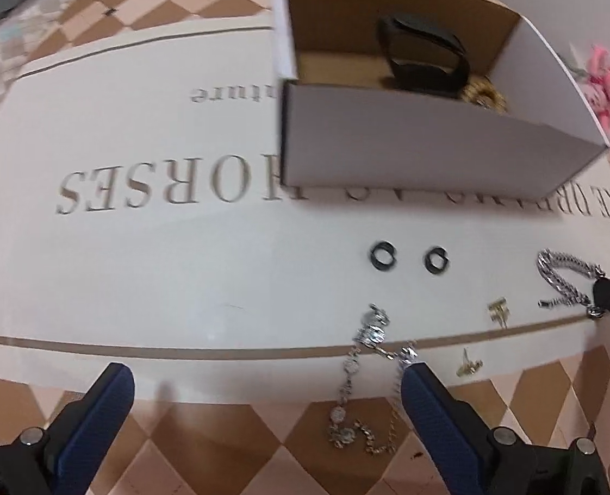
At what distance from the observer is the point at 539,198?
7.09 inches

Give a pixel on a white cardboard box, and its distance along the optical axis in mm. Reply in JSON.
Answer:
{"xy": [427, 156], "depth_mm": 143}

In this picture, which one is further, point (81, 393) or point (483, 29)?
point (483, 29)

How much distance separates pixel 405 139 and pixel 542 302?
0.129 m

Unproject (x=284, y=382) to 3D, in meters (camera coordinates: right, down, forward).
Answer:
(-0.008, 0.058, 0.135)

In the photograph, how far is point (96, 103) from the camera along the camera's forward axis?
17.9cm

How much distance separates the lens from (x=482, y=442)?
0.215 ft

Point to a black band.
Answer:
(422, 50)

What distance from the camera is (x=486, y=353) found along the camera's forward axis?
14.8 centimetres

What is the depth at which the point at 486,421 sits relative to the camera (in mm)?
136

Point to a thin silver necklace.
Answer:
(365, 378)

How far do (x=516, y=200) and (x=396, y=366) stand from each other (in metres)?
0.132

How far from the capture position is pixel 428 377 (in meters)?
0.101

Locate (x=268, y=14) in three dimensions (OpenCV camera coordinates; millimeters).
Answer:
(-23, -188, 221)

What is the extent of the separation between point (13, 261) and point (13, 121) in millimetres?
128

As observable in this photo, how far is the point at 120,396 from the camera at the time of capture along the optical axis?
3.55 inches

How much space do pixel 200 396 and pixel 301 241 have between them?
0.278 feet

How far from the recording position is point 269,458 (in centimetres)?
12.3

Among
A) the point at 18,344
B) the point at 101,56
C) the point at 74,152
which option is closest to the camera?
the point at 18,344

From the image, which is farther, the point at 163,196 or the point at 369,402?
the point at 163,196
